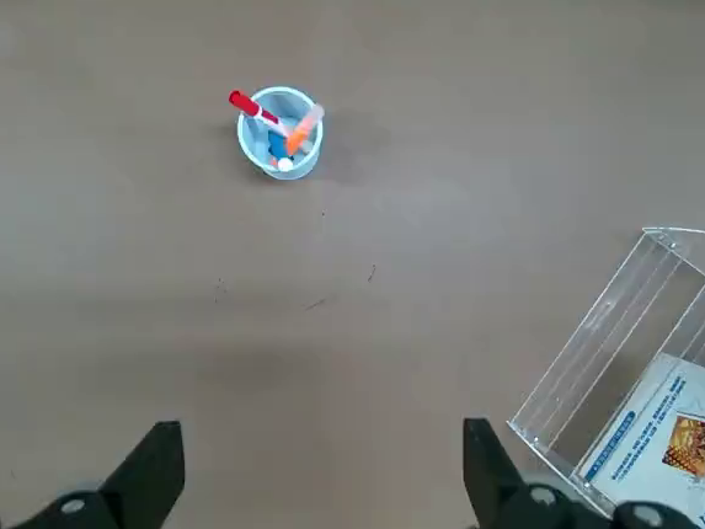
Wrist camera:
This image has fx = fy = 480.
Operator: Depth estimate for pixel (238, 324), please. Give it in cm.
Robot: 60.9 cm
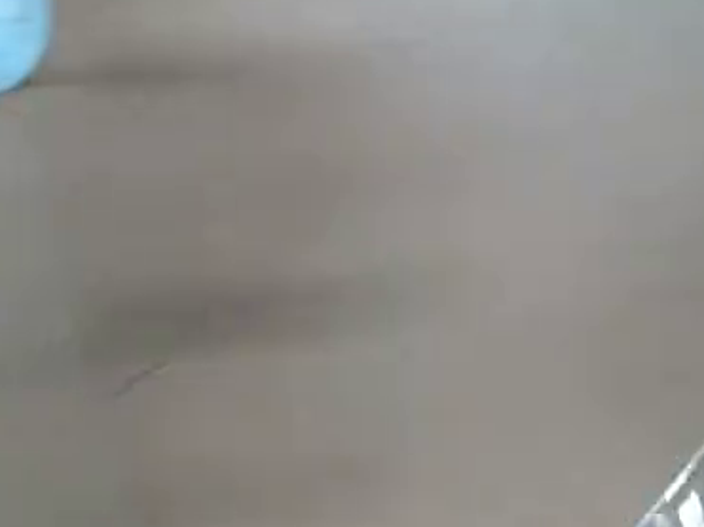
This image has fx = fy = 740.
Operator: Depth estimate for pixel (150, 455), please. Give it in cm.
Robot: 40.7 cm
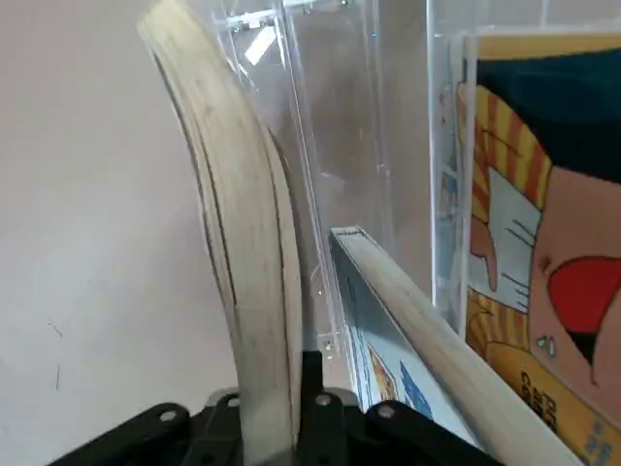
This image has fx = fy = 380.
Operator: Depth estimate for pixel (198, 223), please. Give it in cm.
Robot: 34.9 cm
